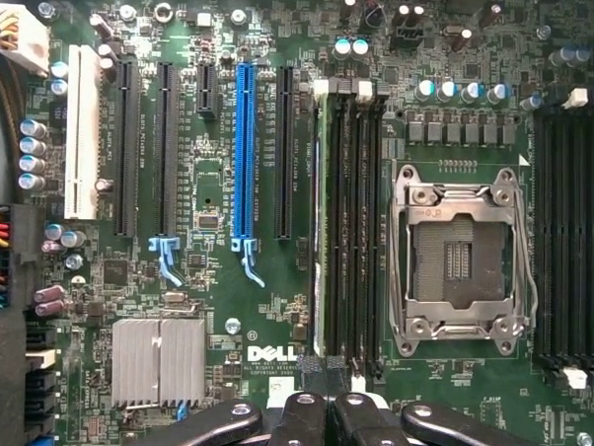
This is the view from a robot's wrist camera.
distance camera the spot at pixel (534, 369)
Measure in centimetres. 21.3
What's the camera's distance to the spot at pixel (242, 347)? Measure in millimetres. 207
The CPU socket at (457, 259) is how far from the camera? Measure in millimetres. 210
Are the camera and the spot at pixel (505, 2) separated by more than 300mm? no
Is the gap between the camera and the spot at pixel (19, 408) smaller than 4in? no
